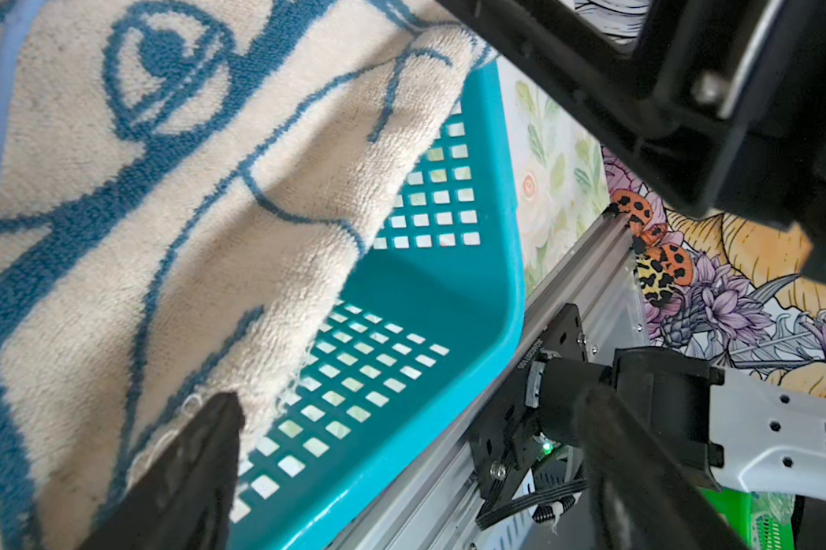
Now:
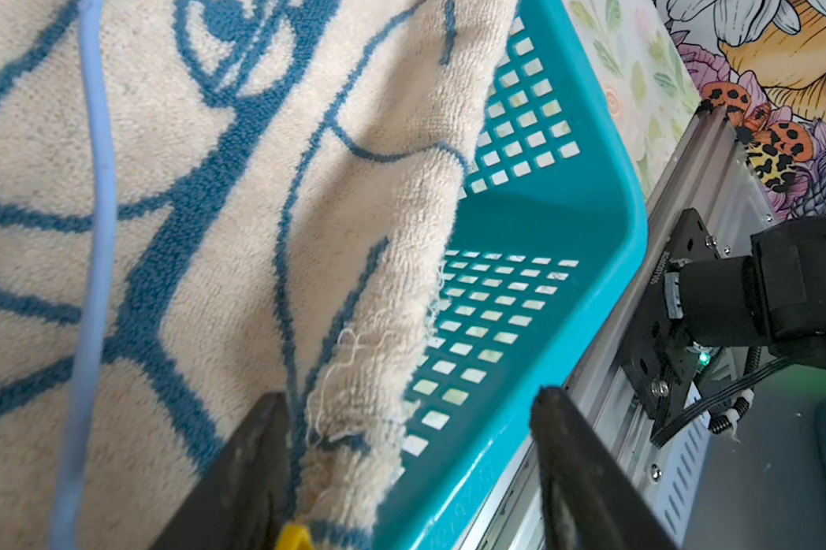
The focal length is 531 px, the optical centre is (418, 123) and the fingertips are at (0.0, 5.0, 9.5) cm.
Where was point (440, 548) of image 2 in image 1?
out of view
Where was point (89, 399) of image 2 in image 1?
out of view
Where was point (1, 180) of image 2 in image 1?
out of view
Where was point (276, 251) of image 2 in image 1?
[149, 288]
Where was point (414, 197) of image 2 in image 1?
[302, 272]
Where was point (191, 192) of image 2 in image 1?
[75, 218]
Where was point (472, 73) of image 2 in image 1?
[394, 159]
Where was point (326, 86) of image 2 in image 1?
[248, 137]
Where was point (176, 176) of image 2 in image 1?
[64, 199]
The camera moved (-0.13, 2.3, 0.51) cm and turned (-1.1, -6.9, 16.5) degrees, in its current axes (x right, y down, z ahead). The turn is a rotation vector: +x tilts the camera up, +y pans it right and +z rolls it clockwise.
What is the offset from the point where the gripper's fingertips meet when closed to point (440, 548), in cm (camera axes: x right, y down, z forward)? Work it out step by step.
Same point in image 1: out of view, so can't triangulate
Depth ~ 13.8 cm
Right of the camera ~ 0.6 cm
Down from the camera ~ 10.4 cm
From the fingertips = (right, down, depth) - fingertips = (0.6, 10.4, 13.8) - (0.0, 5.0, 9.5) = (0.6, 5.4, 4.3) cm
If I closed now, would that point be between the fingertips? no
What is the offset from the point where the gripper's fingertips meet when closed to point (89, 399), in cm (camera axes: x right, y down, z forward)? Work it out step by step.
Same point in image 1: out of view, so can't triangulate
Depth ~ 10.7 cm
Right of the camera ~ -6.6 cm
Down from the camera ~ 5.2 cm
From the fingertips = (right, down, depth) - fingertips = (-6.6, 5.2, 10.7) - (0.0, 5.0, 9.5) = (-6.6, 0.2, 1.2) cm
If I closed now, would that point be between the fingertips? no
